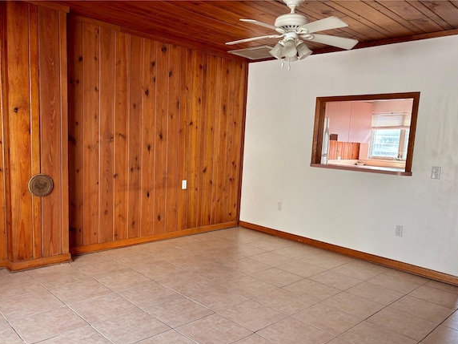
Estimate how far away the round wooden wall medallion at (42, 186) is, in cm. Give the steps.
Endpoints: (28, 185), (53, 185)
True size ~ 23.4 cm
Size in the image = 53 - 28 = 25 px
Focal length ~ 370 px
Depth = focal length * true size / size in the image = 370 * 23.4 / 25 = 346.3 cm
